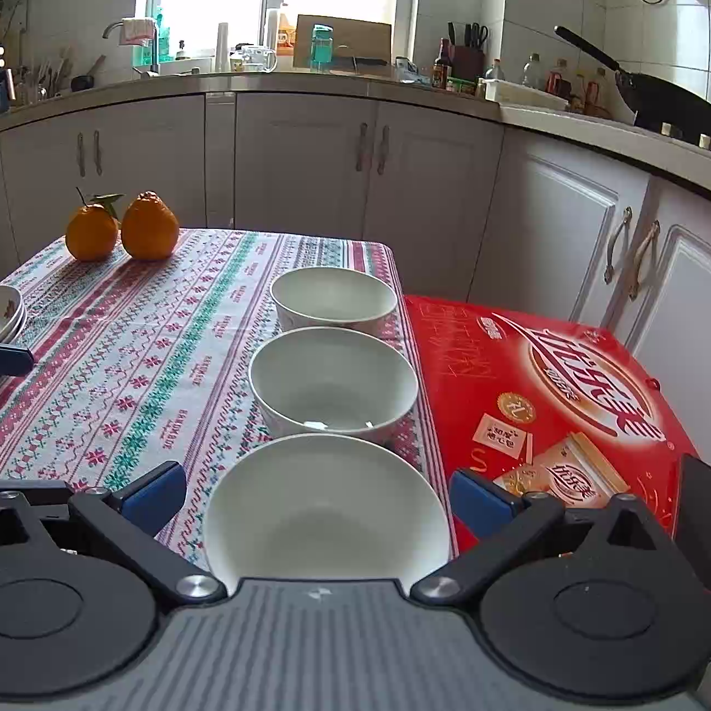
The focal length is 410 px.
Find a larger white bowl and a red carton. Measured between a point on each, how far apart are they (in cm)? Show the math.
Larger white bowl: at (316, 294), depth ≈ 39.2 cm
Red carton: at (539, 403), depth ≈ 35.2 cm
Offset in the image plane ≈ 23.8 cm
Depth offset = 39.2 - 35.2 = 4.0 cm
Straight-line distance = √(offset in the image plane² + depth offset²) = √(23.8² + 4.0²) = 24.1 cm
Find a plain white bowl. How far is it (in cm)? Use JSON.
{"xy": [307, 505], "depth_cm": 21.4}
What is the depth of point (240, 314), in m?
0.41
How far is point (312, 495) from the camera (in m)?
0.21
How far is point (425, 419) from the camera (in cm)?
30.6
